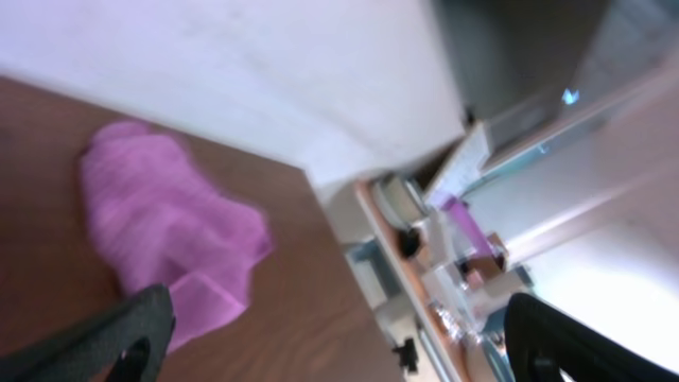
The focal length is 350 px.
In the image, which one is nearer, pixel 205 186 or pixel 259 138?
pixel 205 186

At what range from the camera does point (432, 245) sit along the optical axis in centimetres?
110.3

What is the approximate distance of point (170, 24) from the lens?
1.166 feet

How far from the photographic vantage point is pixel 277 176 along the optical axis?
0.66 metres

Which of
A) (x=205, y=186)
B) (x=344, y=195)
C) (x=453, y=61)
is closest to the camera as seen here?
(x=205, y=186)

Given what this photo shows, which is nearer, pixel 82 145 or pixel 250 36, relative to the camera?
pixel 82 145

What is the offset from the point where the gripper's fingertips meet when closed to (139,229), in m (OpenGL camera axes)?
(-0.173, -0.001, -0.208)

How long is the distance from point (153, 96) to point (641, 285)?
3.01 meters

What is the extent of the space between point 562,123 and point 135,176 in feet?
6.34

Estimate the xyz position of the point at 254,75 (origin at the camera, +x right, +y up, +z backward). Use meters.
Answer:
(-0.114, 0.157, -0.476)

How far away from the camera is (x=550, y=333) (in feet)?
0.24

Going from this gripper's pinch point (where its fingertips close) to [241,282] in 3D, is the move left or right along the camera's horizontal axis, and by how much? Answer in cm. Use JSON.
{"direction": "left", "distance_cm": 9.3}

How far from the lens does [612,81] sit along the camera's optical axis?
4.857 ft

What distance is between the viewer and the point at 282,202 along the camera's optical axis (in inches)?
24.17

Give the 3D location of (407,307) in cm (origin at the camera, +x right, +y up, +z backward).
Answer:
(18.6, -30.5, -88.9)

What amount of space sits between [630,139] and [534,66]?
6.368 feet

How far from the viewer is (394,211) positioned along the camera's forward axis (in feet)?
3.55

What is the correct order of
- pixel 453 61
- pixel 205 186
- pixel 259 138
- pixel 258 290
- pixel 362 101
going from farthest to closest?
pixel 453 61
pixel 362 101
pixel 259 138
pixel 258 290
pixel 205 186

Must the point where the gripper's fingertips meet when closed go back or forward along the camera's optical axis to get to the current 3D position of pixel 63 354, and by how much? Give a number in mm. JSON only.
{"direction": "back", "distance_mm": 34}

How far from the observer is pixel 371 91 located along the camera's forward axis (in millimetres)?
672

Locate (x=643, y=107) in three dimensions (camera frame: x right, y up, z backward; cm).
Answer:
(205.2, 54.5, -227.8)

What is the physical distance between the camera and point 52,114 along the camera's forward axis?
12.67 inches

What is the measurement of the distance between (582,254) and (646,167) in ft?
2.30

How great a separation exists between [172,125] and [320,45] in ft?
0.78

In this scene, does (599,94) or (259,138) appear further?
(599,94)

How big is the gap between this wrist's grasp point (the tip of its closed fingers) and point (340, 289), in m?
0.54

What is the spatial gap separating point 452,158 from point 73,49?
1.14 m
